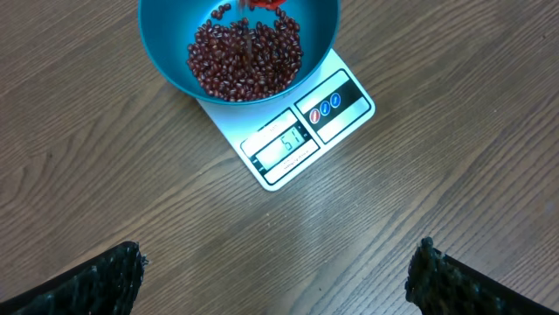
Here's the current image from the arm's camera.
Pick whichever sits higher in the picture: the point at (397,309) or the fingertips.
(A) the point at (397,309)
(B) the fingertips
B
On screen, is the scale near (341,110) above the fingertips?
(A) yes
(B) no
A
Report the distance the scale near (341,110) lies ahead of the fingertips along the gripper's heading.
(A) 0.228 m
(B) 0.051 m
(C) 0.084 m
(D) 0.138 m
A
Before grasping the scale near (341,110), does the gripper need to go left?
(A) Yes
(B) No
B
